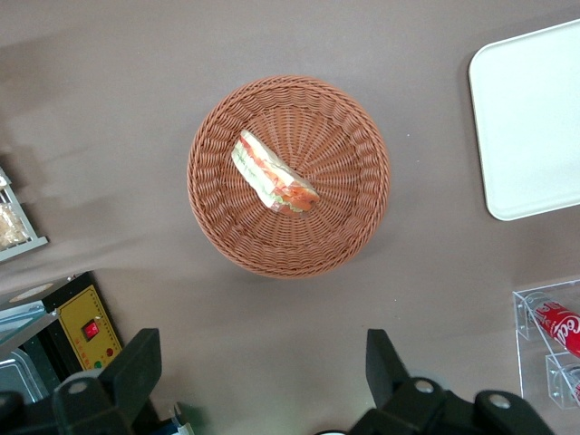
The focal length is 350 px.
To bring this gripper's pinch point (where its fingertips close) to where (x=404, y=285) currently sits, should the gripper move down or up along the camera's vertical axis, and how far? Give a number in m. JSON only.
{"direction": "down", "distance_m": 0.054}

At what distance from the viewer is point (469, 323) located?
60.5 centimetres

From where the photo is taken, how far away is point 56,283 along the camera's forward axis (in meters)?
0.578

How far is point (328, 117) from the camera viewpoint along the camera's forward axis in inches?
20.48

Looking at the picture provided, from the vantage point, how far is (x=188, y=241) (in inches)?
23.23

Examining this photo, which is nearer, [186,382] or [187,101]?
[187,101]

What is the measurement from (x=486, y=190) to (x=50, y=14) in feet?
2.325

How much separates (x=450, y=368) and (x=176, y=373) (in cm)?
50.1

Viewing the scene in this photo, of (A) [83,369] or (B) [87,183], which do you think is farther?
(B) [87,183]

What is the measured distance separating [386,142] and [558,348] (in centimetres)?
44.7

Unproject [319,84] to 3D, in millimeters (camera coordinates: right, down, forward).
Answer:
(36, -186, 474)

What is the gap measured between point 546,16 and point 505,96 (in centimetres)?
11.3

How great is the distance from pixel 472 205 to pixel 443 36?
0.840 feet

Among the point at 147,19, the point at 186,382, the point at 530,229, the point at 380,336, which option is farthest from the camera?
the point at 186,382

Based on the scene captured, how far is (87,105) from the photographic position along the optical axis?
0.544 m

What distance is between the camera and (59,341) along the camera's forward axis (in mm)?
509

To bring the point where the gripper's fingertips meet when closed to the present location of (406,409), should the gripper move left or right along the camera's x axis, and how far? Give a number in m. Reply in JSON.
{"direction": "right", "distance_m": 0.043}

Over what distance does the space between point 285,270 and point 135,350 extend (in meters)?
0.417

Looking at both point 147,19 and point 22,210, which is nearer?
point 147,19

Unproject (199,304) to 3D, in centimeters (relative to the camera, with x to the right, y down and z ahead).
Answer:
(-16.3, 14.4, 61.6)

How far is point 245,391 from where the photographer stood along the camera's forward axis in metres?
0.654

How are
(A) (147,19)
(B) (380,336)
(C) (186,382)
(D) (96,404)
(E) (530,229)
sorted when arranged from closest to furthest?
(D) (96,404), (B) (380,336), (A) (147,19), (E) (530,229), (C) (186,382)

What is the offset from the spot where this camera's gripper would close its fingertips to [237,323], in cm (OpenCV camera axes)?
(-8.5, 12.6, 45.8)

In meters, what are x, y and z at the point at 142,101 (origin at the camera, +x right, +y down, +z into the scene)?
(-0.231, -0.186, 0.540)

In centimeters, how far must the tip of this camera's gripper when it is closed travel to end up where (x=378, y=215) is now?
37.8

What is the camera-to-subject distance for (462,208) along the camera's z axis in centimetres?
56.0

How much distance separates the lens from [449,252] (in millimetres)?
577
